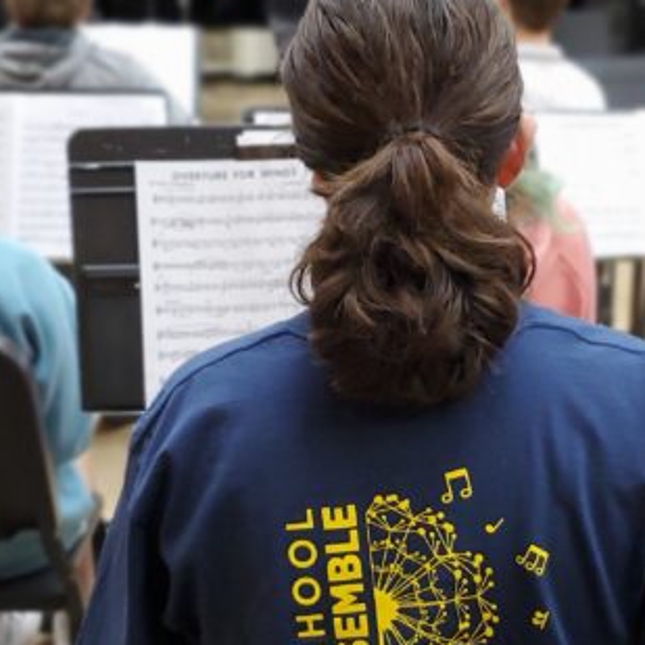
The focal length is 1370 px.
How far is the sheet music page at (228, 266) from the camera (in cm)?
188.2
